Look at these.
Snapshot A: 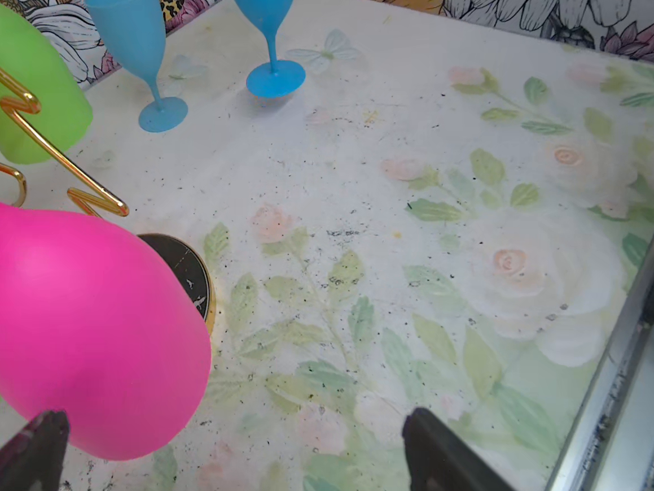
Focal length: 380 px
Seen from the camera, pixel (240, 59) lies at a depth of 58.6 centimetres.
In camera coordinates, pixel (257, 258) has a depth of 38.8 centimetres.
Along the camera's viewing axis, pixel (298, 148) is 47.5 centimetres out.
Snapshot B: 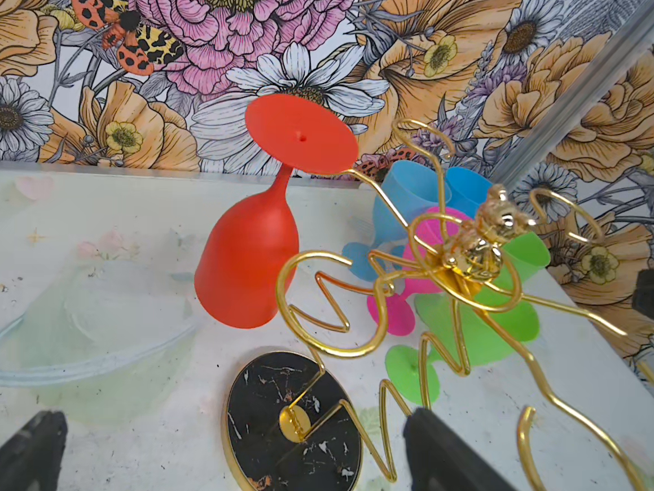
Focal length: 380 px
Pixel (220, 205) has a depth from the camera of 60.6 centimetres.
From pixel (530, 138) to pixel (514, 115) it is 8.7 centimetres.
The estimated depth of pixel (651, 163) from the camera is 80.3 centimetres.
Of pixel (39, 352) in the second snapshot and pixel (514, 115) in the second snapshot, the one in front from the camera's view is pixel (39, 352) in the second snapshot.
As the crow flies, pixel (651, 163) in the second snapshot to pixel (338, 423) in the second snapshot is 71.3 centimetres.
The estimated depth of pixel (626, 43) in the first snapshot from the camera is 62.4 centimetres.
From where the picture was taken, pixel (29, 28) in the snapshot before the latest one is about 22.8 centimetres away.
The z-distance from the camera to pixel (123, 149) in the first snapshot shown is 47.2 centimetres.
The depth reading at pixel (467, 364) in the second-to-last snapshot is 34.4 centimetres.
